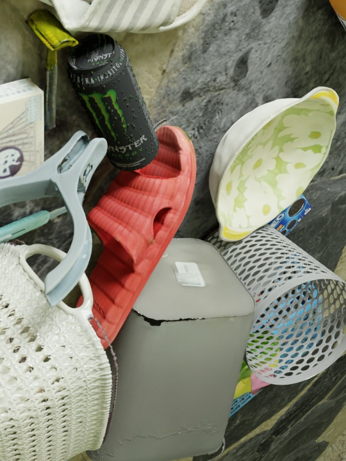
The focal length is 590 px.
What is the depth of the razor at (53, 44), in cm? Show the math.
Edge pixels: (34, 11), (55, 127)
Real size across the view ≈ 9.8 cm
Size in pixels = √((55 - 34)² + (127 - 11)²) = 118 px
Depth = focal length · real size / size in pixels = 590 · 9.8 / 118 = 49.0 cm
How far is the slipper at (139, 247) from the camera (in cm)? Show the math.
Edge pixels: (190, 138), (92, 309)
Real size across the view ≈ 20.1 cm
Size in pixels = √((190 - 92)² + (309 - 138)²) = 197 px
Depth = focal length · real size / size in pixels = 590 · 20.1 / 197 = 60.2 cm
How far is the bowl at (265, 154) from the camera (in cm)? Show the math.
Edge pixels: (212, 200), (338, 97)
Real size across the view ≈ 20.1 cm
Size in pixels = √((338 - 212)² + (200 - 97)²) = 163 px
Depth = focal length · real size / size in pixels = 590 · 20.1 / 163 = 72.8 cm
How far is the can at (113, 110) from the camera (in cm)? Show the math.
Edge pixels: (86, 35), (139, 168)
Real size across the view ≈ 13.0 cm
Size in pixels = √((139 - 86)² + (168 - 35)²) = 143 px
Depth = focal length · real size / size in pixels = 590 · 13.0 / 143 = 53.6 cm
